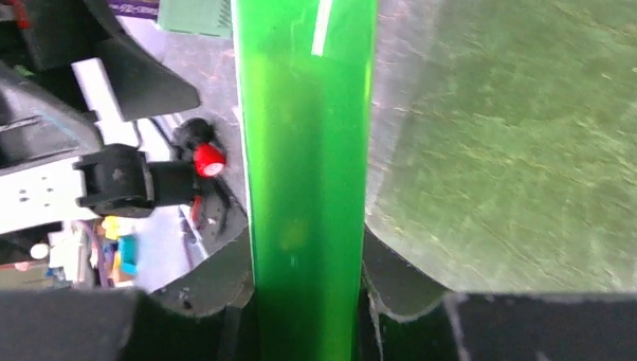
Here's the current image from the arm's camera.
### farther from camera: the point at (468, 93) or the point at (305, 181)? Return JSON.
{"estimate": "point at (468, 93)"}

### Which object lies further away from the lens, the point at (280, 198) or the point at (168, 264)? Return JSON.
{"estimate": "point at (168, 264)"}

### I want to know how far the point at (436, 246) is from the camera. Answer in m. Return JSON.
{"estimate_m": 0.320}

